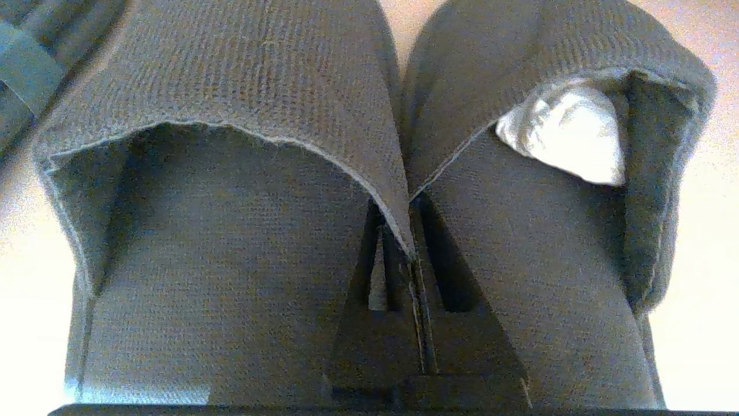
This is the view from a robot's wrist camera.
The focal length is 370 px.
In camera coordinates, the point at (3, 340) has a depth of 14cm.
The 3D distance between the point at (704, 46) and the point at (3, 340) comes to 41cm.
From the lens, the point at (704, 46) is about 25cm away.
